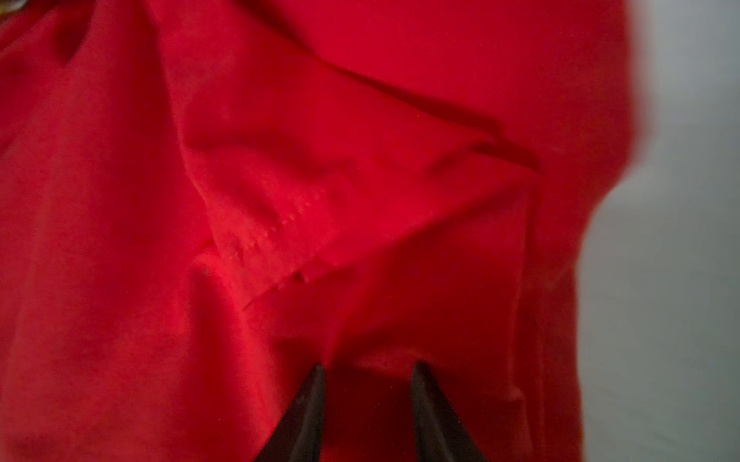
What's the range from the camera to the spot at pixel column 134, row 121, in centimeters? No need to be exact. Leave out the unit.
9
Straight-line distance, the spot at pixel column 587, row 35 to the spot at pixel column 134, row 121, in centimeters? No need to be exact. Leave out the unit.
16
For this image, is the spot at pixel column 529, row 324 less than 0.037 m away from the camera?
no
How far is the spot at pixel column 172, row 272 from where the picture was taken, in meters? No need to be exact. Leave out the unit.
0.09
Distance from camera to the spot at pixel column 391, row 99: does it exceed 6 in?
no
